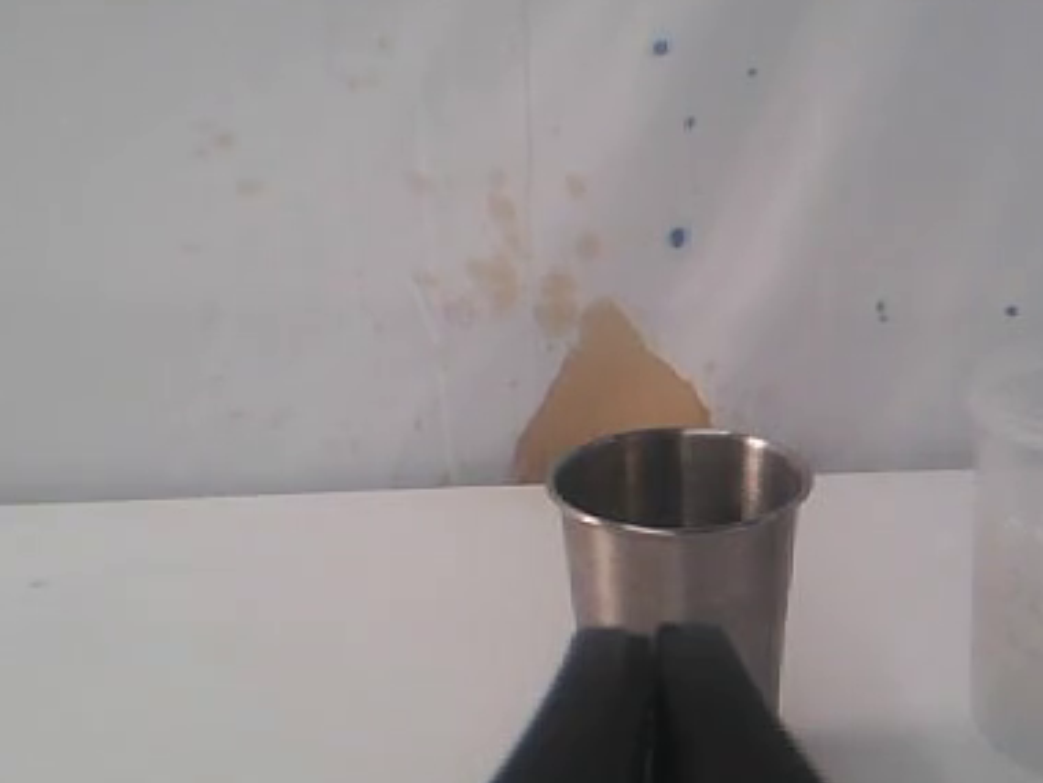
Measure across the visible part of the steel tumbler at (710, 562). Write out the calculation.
True span ≈ 7.1 cm
Endpoints: (566, 540), (789, 575)
Apparent span = √((789 - 566)² + (575 - 540)²) = 226 px
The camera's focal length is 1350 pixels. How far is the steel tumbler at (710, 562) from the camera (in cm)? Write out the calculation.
Depth = focal length · true span / apparent span = 1350 · 7.1 / 226 = 42.4 cm
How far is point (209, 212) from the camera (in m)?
0.70
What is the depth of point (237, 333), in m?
0.72
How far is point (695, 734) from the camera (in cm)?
9.4
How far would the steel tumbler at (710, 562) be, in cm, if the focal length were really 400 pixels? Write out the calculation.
Depth = focal length · true span / apparent span = 400 · 7.1 / 226 = 12.6 cm
